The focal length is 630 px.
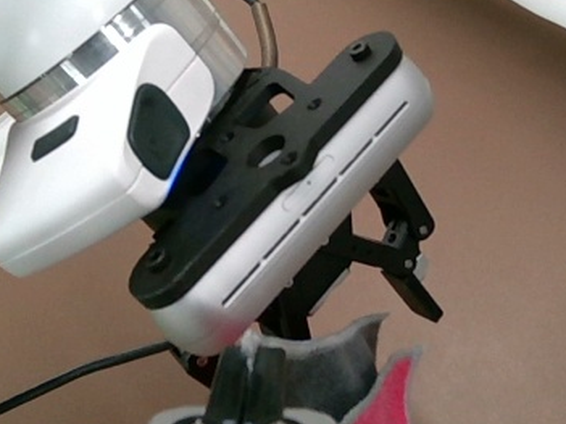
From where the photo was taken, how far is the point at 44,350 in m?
0.666

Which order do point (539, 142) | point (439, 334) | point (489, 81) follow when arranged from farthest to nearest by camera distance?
point (489, 81), point (539, 142), point (439, 334)

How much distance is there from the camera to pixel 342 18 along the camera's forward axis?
78.9 cm

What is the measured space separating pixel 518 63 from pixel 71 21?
608mm

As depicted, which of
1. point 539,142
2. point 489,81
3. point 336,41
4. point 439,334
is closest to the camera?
point 439,334

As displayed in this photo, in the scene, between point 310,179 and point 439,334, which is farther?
point 439,334

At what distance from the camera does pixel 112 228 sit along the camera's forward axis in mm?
179

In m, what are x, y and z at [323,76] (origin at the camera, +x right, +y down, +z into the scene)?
(0.014, -0.045, 0.205)

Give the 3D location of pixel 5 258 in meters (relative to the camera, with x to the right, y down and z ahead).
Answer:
(-0.079, 0.013, 0.181)

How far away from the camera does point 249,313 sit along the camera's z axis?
188 millimetres

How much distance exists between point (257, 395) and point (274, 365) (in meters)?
0.014

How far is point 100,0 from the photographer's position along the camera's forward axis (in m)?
0.186

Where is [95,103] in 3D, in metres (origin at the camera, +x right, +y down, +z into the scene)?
(-0.056, -0.032, 0.186)

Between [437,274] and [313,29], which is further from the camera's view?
[313,29]

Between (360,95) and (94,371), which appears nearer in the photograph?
(360,95)

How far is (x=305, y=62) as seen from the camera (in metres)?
0.769

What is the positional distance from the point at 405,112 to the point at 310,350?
12.0 centimetres

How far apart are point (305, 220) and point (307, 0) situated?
69.8cm

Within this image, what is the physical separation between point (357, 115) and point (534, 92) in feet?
1.766

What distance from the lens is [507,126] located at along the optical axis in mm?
648

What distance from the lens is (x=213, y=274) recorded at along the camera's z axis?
0.601ft

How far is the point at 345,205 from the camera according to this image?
194 mm
